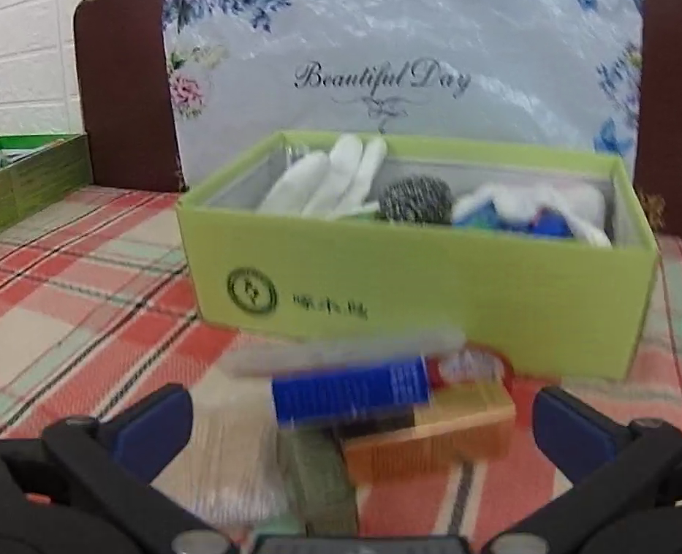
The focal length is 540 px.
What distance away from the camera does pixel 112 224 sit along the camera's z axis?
530 millimetres

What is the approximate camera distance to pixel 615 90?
0.41 meters

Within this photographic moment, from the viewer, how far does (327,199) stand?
0.39m

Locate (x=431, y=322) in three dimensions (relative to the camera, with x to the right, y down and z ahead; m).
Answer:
(0.050, 0.025, 0.299)

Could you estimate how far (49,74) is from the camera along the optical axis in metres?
0.65

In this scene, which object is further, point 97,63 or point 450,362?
point 97,63

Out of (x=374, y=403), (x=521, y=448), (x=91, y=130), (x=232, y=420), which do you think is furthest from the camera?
(x=91, y=130)

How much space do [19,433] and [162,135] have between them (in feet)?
1.38

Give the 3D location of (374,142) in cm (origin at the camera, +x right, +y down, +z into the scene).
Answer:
(2.6, -10.3, 40.9)

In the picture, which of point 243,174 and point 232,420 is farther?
point 243,174

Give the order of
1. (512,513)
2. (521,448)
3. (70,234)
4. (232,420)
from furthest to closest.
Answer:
(70,234) > (232,420) > (521,448) > (512,513)

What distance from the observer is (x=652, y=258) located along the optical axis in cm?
23.8

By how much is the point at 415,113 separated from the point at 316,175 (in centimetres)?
15.2

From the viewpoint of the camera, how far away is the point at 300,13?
47.6cm

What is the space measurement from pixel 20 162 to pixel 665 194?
2.250 feet

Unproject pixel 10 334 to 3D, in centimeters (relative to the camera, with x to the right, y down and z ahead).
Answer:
(-25.1, 4.6, 35.7)

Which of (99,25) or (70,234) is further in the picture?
(99,25)

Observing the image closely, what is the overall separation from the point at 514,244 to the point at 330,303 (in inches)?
4.46

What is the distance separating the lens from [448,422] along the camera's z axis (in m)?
0.23

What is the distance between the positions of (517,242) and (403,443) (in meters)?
0.11

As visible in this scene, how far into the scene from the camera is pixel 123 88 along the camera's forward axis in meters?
0.59

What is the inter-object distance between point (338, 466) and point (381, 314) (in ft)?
0.35

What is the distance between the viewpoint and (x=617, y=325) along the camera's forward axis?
0.26 m
